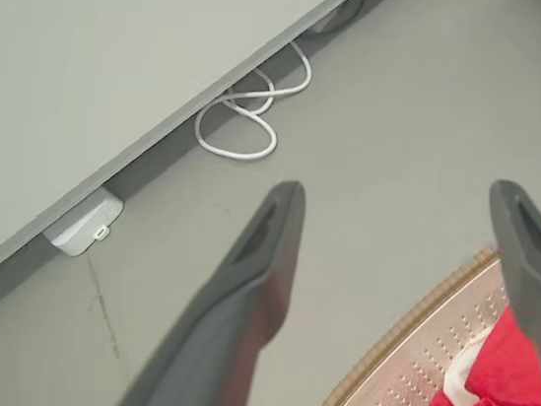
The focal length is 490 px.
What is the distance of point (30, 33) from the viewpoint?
55.0 centimetres

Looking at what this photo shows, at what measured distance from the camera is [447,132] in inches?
21.98

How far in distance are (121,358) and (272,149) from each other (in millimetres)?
303

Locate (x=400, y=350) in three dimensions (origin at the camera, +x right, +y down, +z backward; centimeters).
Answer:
(8.8, 10.2, -32.8)

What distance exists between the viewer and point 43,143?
0.634 meters

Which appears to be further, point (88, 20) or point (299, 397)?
point (88, 20)

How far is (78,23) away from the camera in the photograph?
0.563m

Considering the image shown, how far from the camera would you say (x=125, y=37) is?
0.591 meters

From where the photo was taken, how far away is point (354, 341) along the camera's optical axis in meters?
0.495

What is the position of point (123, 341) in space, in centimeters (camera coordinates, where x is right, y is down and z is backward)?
(-16.3, 15.9, -63.7)

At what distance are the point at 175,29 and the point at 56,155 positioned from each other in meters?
0.205

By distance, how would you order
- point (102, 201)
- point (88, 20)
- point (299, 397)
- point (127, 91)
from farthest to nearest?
point (102, 201) → point (127, 91) → point (88, 20) → point (299, 397)

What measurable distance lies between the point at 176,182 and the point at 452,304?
488 mm

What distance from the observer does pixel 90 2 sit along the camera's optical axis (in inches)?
21.77

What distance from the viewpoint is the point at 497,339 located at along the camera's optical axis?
31.4 centimetres

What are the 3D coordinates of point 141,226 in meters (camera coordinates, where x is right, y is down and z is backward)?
(-0.165, 0.029, -0.719)

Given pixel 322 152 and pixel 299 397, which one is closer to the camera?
pixel 299 397

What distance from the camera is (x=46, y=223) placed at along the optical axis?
2.313ft

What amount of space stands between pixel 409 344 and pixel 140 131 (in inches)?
18.57

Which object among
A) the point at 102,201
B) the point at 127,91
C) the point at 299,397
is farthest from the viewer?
the point at 102,201

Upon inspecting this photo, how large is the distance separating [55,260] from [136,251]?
0.135 meters

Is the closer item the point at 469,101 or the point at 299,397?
the point at 299,397

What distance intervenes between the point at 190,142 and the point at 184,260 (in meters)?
0.194
